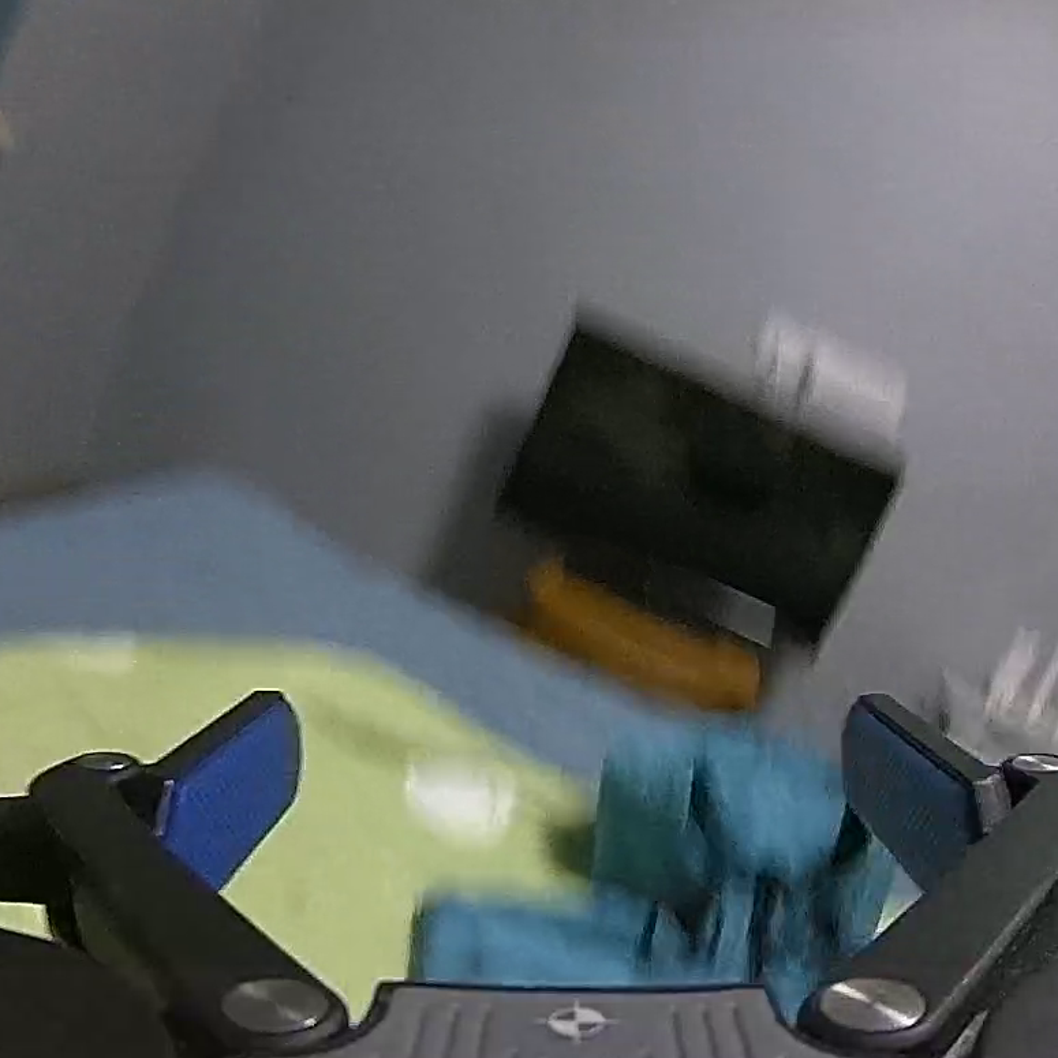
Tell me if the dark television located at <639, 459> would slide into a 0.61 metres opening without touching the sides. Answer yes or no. yes
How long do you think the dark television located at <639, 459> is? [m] ~0.840 metres
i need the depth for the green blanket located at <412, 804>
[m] ~0.871 metres
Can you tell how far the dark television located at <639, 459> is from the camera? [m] ~2.357 metres
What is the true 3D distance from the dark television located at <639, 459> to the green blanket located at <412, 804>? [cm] ~154.1 centimetres
